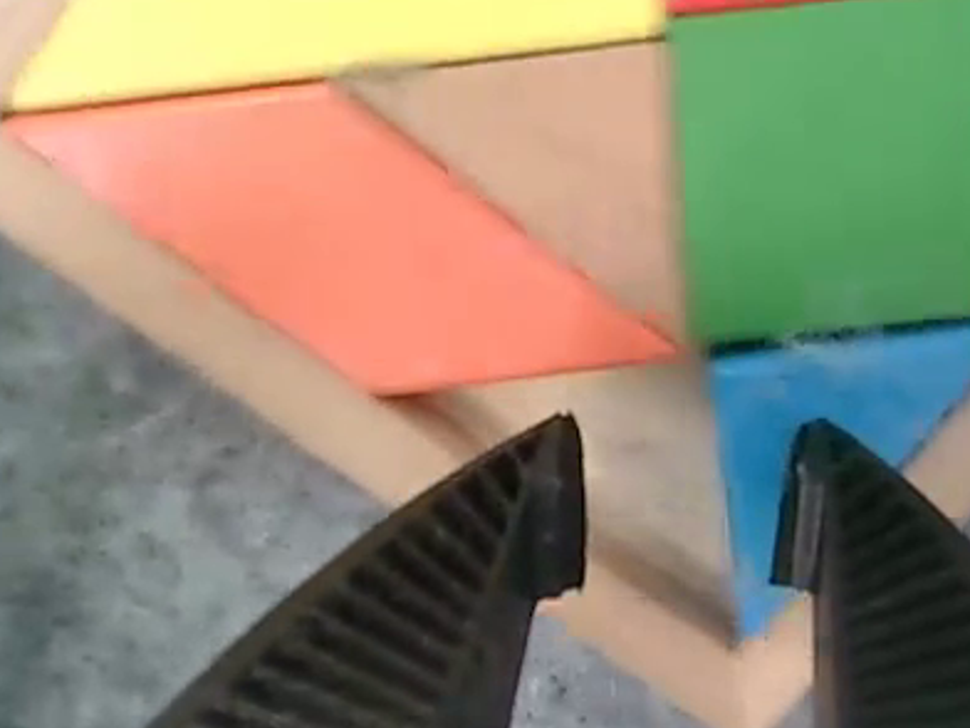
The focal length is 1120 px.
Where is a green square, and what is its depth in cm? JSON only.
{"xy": [847, 125], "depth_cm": 13.5}
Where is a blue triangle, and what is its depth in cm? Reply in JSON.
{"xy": [884, 385], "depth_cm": 14.2}
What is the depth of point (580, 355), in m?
0.145
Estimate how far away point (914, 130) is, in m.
0.134
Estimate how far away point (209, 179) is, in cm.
14.0
